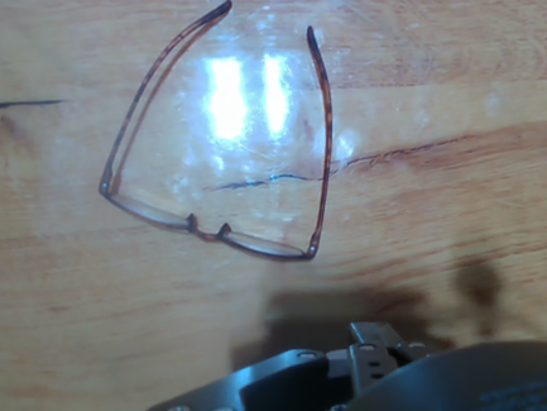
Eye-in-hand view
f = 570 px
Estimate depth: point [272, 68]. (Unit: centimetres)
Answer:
35.2 centimetres
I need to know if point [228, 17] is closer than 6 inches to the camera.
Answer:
No
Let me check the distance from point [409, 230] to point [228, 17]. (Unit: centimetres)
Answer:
17.3 centimetres
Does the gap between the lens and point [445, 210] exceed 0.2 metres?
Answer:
Yes
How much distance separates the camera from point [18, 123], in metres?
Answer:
0.354 metres
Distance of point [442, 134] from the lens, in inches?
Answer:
13.9 inches
